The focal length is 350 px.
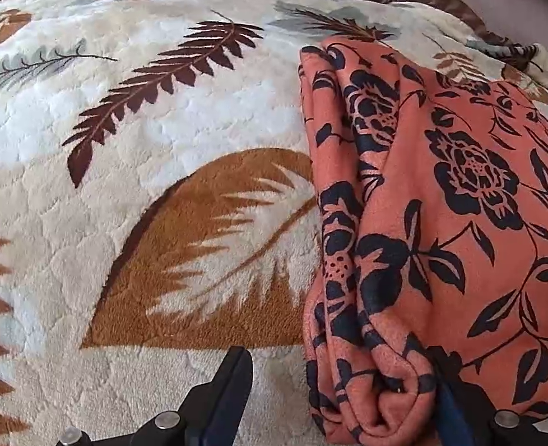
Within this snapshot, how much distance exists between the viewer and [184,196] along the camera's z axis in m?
0.173

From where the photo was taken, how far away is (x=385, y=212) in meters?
0.131

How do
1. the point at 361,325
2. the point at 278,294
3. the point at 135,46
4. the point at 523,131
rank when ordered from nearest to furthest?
the point at 361,325 → the point at 278,294 → the point at 523,131 → the point at 135,46

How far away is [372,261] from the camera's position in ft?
0.394

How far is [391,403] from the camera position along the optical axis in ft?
0.302

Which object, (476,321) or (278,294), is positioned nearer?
(476,321)

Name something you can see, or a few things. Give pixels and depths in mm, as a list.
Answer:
- orange garment [453,238]: 139 mm
- leaf-patterned blanket [111,159]: 177 mm

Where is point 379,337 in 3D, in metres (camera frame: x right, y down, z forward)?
(0.034, 0.037, 0.104)

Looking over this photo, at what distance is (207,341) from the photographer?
0.437 ft

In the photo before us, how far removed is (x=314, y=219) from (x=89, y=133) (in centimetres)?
14.5

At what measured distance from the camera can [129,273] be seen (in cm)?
14.4

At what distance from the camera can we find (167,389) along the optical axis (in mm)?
118

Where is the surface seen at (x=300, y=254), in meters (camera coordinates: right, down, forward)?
(0.013, 0.016, 0.167)

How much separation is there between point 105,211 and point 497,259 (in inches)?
7.64

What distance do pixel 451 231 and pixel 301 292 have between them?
7.5 cm

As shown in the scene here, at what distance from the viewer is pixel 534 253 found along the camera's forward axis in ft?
0.478

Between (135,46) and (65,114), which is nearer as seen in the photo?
(65,114)

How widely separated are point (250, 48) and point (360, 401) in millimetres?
264
